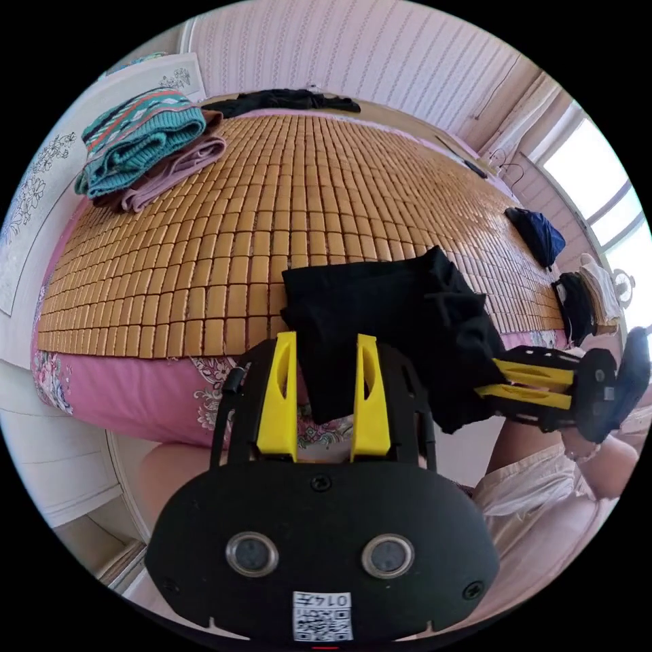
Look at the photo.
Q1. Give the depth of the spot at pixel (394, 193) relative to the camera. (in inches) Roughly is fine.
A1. Roughly 14 inches from the viewpoint.

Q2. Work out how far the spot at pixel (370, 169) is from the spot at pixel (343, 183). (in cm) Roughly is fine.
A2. Somewhere around 13 centimetres.

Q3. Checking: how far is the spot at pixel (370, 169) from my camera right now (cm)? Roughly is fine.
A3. Close to 37 centimetres.

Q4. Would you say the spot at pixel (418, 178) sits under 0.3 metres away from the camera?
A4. No

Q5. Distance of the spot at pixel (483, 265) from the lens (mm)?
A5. It's 345 millimetres away.

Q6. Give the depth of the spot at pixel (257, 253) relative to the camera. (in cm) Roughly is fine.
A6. The depth is 24 centimetres.

